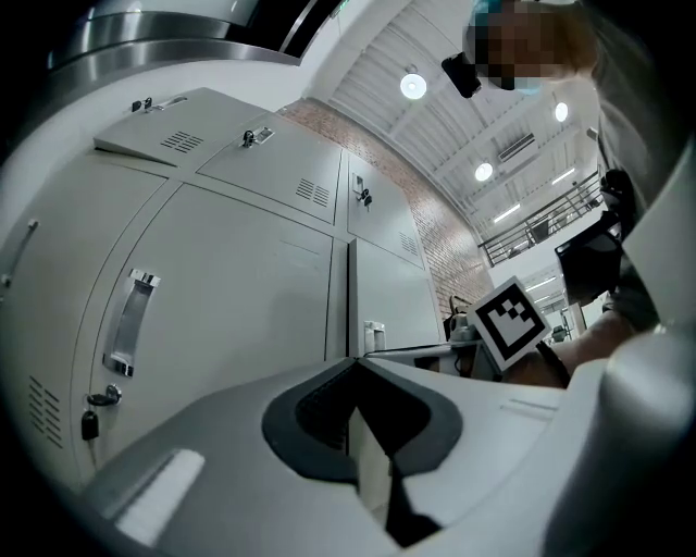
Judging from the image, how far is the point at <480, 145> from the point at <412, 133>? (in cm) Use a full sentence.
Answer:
The point at <412, 133> lies at a distance from the point at <480, 145> of about 202.7 cm.
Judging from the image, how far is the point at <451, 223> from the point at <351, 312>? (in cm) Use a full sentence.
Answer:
The point at <351, 312> lies at a distance from the point at <451, 223> of about 350.1 cm.
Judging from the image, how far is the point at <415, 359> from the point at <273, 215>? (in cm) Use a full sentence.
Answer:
The point at <273, 215> lies at a distance from the point at <415, 359> of about 27.1 cm.
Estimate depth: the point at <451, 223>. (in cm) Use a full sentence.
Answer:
Looking through the camera, the point at <451, 223> is about 289.0 cm away.
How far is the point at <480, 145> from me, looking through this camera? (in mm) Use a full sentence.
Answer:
The camera is separated from the point at <480, 145> by 3077 mm.
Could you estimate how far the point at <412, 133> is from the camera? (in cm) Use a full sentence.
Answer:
From the viewpoint of this photo, the point at <412, 133> is 318.2 cm away.
